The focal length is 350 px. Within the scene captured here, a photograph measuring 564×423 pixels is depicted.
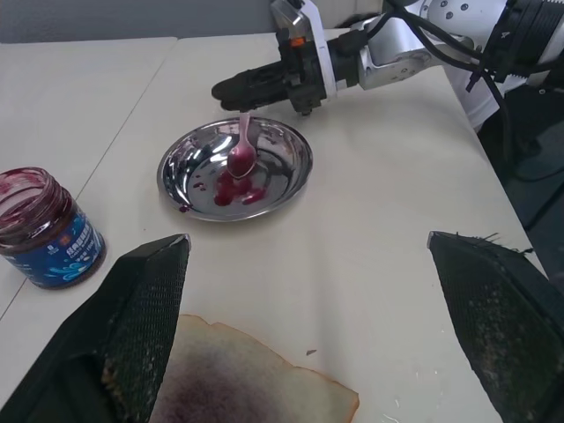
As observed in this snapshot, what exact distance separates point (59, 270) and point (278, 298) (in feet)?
0.519

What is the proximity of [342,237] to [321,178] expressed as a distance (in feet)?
0.229

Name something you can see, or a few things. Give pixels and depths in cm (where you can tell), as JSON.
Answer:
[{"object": "spoon", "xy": [242, 154], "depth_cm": 33.3}, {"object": "bread slice", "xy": [256, 388], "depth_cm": 19.5}, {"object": "polished steel dish", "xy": [291, 168], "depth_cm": 32.1}, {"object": "clear glass jar", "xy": [40, 229]}, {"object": "table", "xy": [379, 282], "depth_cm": 24.8}]

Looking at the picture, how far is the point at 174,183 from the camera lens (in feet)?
1.028

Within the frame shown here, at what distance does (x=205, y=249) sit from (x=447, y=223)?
194mm

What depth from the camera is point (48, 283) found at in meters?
0.254

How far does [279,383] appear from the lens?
0.643 ft

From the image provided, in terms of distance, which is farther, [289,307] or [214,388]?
[289,307]

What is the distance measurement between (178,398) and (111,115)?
1.197 feet

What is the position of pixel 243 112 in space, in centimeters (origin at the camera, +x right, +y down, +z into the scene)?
(-3.9, -10.6, 35.9)

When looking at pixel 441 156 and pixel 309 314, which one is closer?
pixel 309 314

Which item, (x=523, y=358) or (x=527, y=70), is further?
(x=527, y=70)

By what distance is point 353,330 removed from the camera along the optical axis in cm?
22.6

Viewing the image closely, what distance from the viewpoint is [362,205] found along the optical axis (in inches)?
11.72

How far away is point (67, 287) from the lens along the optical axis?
0.266m

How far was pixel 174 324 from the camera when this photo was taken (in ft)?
0.289

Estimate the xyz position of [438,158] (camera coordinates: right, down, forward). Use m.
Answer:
(0.148, -0.054, 0.329)

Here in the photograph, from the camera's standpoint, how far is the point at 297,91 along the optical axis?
320 millimetres
